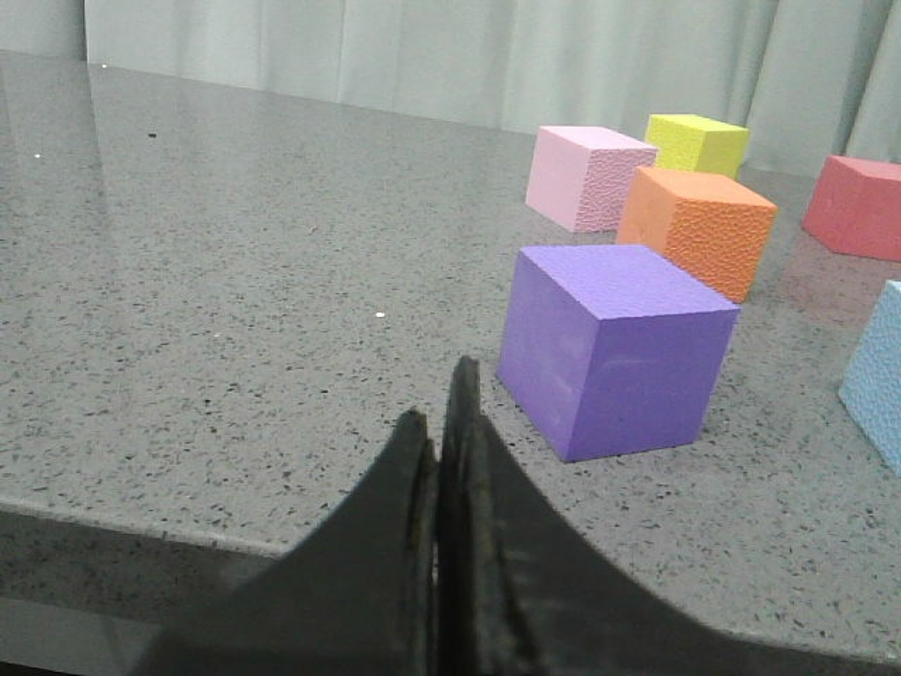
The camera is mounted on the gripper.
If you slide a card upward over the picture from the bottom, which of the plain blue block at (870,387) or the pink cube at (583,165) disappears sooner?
the plain blue block
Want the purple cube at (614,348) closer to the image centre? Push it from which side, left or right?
right
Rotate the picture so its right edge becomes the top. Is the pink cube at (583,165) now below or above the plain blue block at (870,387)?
below
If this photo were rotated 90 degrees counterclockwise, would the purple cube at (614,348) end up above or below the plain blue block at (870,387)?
below
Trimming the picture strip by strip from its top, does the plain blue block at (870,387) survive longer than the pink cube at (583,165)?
yes
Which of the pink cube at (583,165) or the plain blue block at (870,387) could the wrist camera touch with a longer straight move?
the pink cube
